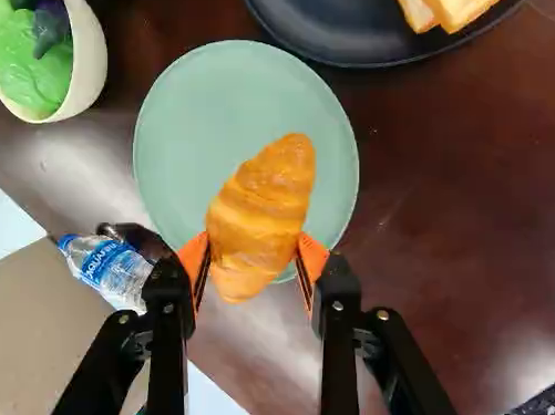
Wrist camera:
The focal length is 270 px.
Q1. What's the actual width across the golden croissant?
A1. Close to 6.0 cm.

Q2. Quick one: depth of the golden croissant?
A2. It's 16.0 cm away.

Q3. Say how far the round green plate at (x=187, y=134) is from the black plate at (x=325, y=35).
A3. Just about 16.9 cm.

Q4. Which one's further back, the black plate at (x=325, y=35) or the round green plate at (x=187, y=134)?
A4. the round green plate

